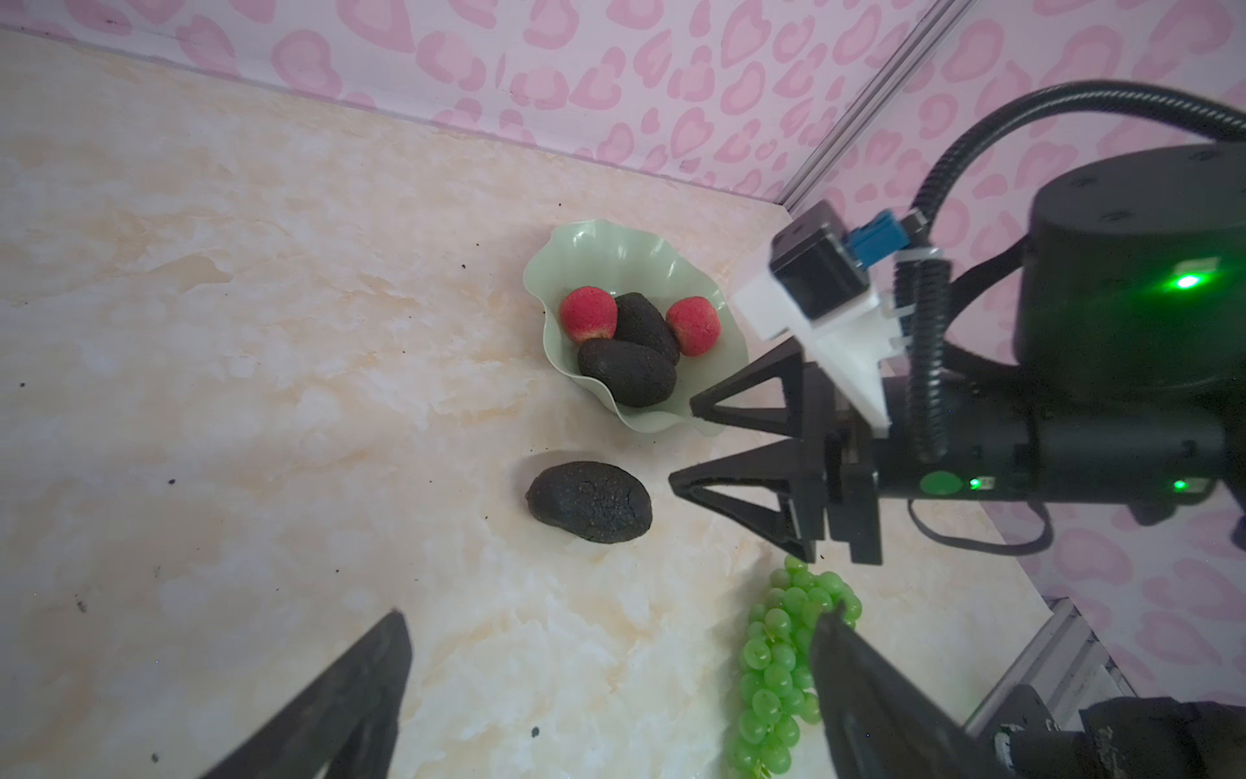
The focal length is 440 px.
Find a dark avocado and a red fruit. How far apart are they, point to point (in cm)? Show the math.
Dark avocado: at (590, 498), depth ≈ 29.8 cm
Red fruit: at (694, 322), depth ≈ 41.9 cm
Offset in the image plane ≈ 16.0 cm
Depth offset = 41.9 - 29.8 = 12.1 cm
Straight-line distance = √(offset in the image plane² + depth offset²) = √(16.0² + 12.1²) = 20.1 cm
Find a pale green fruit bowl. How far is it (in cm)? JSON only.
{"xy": [594, 252], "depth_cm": 43.3}
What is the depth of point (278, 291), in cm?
32.3
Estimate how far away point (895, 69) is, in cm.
69.0
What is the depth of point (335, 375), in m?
0.311
